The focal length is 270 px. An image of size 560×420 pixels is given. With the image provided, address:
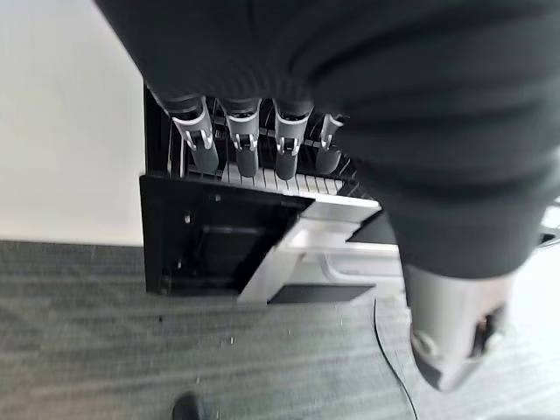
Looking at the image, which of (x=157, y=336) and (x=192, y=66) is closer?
(x=192, y=66)

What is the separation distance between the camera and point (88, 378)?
23.67 inches

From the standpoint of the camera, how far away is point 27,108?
40.1cm

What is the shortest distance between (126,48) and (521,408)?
58.92 inches

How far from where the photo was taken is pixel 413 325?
0.263ft

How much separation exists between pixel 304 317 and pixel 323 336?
0.081 metres

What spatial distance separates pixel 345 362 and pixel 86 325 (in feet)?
2.314

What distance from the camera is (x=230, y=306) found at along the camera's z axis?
797mm

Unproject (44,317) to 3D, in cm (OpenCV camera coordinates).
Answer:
(-55.5, 20.7, 62.4)

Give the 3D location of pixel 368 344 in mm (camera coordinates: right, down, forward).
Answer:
(270, 388, 905)

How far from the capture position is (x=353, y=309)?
0.951 metres

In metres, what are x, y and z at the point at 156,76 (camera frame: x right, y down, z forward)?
(-0.036, -0.041, 0.075)

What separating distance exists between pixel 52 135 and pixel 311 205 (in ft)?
1.574

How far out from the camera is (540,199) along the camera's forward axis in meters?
0.049

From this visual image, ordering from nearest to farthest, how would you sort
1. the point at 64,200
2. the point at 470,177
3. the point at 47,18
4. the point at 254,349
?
1. the point at 470,177
2. the point at 47,18
3. the point at 64,200
4. the point at 254,349

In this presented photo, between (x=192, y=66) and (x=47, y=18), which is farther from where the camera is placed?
(x=47, y=18)

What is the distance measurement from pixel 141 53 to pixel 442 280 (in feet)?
0.296

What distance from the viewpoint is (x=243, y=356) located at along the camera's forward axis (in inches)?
29.25

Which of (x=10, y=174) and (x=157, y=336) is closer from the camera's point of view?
(x=10, y=174)

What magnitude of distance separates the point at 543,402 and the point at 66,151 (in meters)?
1.726

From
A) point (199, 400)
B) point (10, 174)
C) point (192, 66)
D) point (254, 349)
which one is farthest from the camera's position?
point (254, 349)

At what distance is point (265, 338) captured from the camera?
0.789 metres

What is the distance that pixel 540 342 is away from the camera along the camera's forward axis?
124.0 cm
